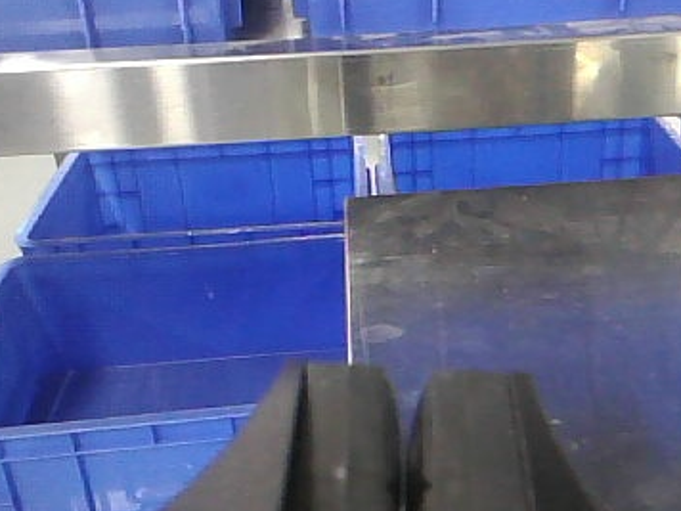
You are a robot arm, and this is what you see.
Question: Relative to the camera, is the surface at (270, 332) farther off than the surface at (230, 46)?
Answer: Yep.

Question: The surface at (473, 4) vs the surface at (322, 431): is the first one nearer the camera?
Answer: Nope.

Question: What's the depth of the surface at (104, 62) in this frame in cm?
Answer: About 61.1 centimeters.

